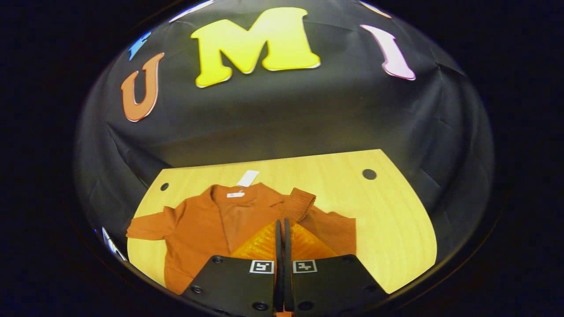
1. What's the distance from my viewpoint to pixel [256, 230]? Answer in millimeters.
283 mm.
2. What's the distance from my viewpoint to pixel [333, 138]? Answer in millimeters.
465 mm.
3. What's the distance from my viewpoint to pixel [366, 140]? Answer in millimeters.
471 mm.
